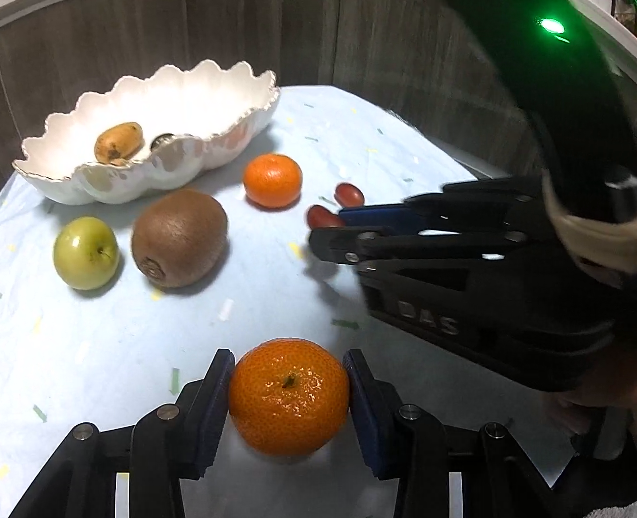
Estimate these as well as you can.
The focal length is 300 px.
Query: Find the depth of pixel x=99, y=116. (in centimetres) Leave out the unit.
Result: 27.3
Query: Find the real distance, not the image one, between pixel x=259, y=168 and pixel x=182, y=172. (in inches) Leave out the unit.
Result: 2.2
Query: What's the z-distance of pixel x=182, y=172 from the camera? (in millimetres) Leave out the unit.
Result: 195
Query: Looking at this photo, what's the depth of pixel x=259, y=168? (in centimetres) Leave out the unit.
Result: 20.8
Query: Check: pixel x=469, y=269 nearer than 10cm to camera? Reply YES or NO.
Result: YES
